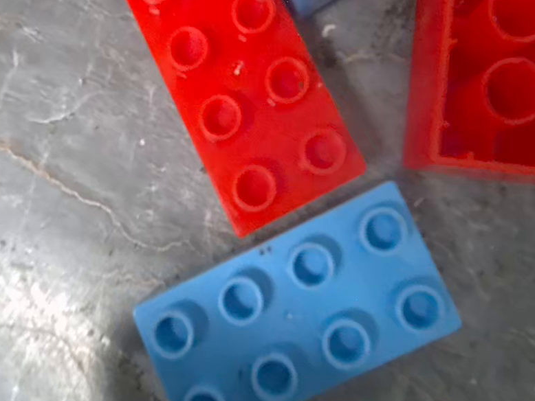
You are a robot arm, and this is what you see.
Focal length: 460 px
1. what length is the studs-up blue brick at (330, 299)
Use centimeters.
6.2 cm
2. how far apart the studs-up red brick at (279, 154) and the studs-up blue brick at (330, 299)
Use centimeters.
3.1 cm
